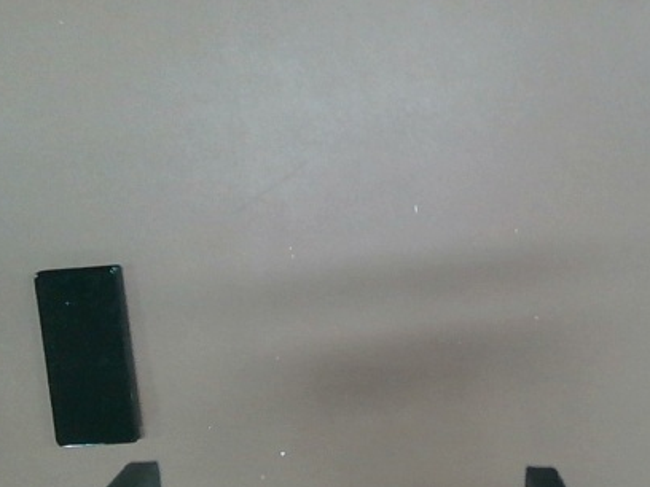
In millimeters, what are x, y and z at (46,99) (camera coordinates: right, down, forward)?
(-228, -119, 536)

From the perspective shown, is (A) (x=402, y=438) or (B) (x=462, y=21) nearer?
(B) (x=462, y=21)

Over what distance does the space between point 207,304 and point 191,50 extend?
21.4 centimetres

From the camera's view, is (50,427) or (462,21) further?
(50,427)

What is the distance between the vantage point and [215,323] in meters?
0.549

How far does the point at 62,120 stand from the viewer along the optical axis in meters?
0.537

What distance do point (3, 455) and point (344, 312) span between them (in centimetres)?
33.1

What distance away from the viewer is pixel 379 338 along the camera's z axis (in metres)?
0.541

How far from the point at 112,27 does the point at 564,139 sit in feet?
1.273

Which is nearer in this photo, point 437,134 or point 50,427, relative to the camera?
point 437,134

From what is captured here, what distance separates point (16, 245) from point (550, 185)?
0.459m

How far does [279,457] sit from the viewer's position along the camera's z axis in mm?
559

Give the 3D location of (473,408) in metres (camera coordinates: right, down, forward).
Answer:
(0.135, 0.149, 0.543)

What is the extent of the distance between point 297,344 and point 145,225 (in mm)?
165

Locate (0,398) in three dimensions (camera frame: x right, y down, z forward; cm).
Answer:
(-28.3, 13.7, 56.8)

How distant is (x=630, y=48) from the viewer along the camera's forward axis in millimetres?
500

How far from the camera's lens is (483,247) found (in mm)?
527

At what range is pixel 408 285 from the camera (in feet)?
1.754

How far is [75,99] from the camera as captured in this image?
1.754 feet

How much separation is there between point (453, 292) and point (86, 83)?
1.161 feet

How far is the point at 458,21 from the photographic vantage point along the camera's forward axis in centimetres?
50.7
